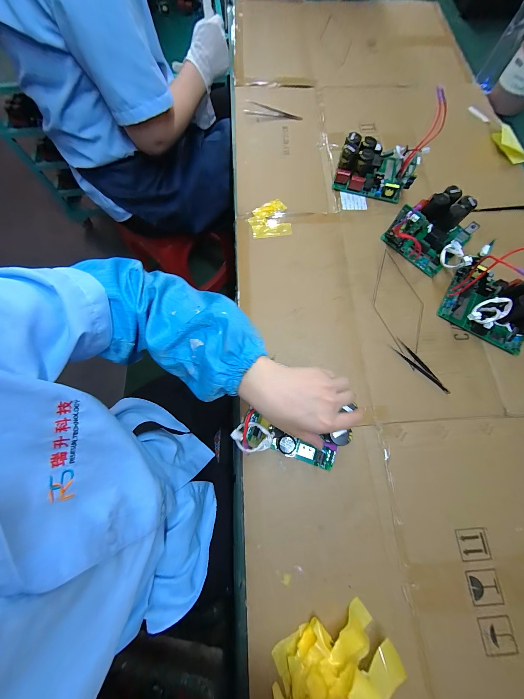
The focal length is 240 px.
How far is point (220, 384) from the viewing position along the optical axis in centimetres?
24.5

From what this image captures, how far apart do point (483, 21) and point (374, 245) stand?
97.1 cm

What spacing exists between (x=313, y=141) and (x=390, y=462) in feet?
2.155

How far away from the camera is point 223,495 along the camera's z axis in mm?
527

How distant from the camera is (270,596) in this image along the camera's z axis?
0.989ft

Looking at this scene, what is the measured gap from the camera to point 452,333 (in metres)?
0.419

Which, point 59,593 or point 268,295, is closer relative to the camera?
point 59,593

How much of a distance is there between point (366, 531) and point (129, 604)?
0.905ft

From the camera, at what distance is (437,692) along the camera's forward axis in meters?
0.282

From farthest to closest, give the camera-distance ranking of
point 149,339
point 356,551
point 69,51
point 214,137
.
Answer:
point 214,137 → point 69,51 → point 356,551 → point 149,339

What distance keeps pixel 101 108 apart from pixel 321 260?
521 mm

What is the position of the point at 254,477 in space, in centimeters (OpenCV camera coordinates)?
(-1.0, 17.9, 34.2)

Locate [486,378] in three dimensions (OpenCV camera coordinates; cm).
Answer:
(36.7, 4.7, 39.8)

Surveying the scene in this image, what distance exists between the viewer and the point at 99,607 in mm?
197

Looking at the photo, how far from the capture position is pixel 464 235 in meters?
0.472

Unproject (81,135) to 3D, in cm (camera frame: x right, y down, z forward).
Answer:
(-37.5, -44.2, 50.5)

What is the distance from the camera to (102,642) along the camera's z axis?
0.194 m

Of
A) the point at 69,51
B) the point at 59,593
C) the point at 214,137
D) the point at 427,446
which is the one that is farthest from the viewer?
the point at 214,137

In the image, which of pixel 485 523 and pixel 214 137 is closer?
pixel 485 523

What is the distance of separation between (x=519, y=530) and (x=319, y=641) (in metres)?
0.296

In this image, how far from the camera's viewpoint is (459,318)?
0.421 meters

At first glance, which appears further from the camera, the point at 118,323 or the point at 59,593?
the point at 118,323

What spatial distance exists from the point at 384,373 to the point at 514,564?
0.930 feet
